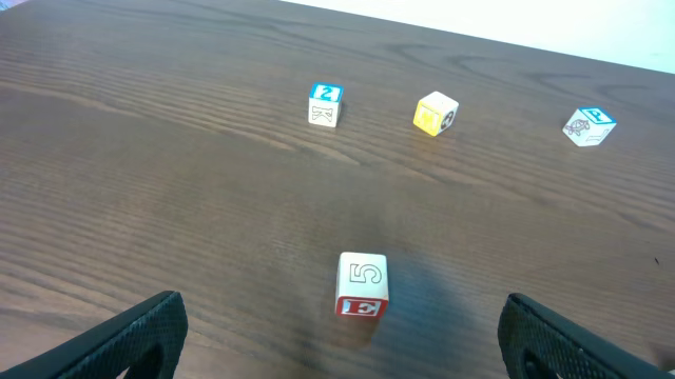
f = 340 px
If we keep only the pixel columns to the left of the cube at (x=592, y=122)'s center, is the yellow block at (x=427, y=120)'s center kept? yes
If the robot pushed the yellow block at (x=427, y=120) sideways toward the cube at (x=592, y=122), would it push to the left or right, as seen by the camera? right
